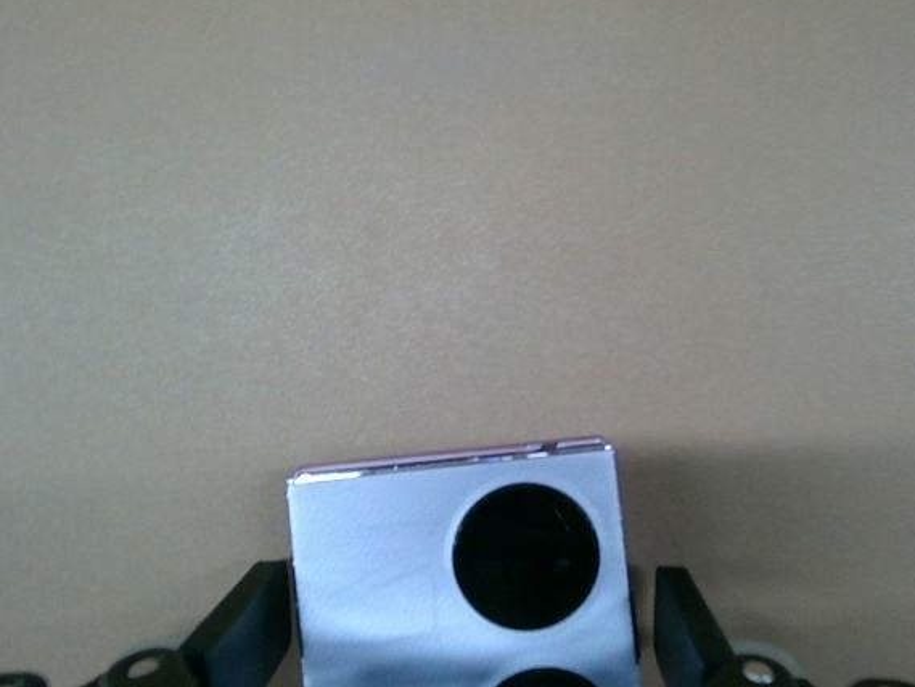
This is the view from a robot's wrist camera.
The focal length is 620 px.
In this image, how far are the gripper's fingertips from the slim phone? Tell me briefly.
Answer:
About 1.3 inches from the slim phone.
